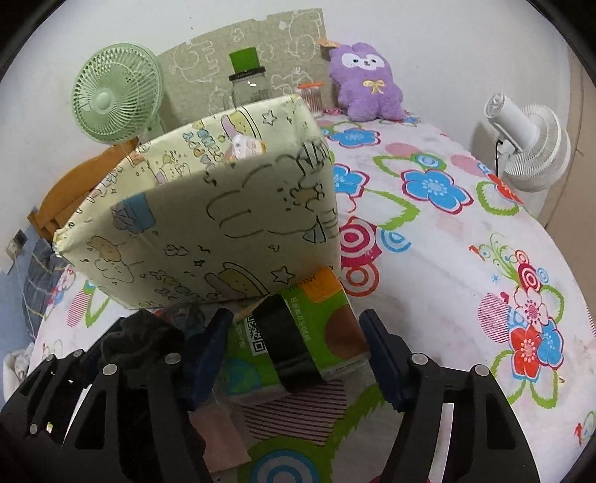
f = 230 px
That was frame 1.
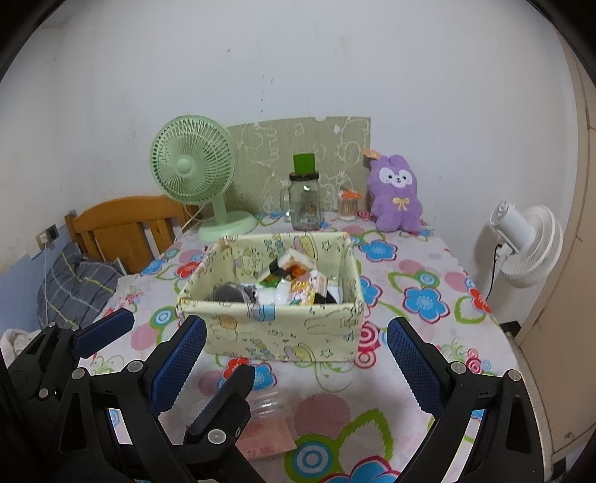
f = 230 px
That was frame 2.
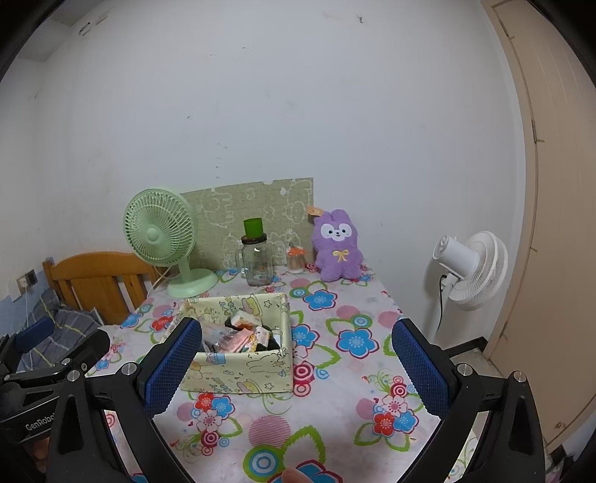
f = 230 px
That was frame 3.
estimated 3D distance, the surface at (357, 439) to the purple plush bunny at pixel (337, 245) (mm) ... 494
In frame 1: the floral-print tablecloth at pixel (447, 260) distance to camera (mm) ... 143
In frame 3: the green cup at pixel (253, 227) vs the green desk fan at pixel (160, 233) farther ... green cup
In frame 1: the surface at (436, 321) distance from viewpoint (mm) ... 117
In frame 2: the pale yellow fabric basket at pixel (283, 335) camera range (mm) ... 223
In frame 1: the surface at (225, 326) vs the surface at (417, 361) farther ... surface at (225, 326)
